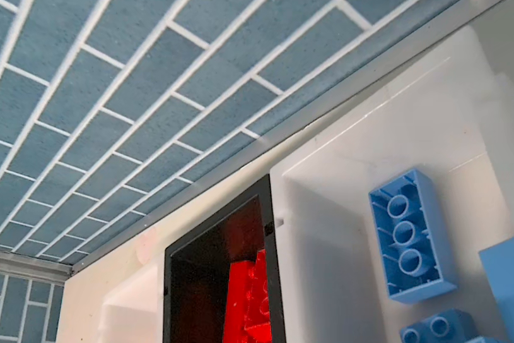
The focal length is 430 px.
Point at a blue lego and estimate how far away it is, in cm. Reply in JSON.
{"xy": [414, 246], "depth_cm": 23.4}
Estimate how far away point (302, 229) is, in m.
0.242
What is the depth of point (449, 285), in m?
0.222
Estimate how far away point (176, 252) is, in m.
0.326
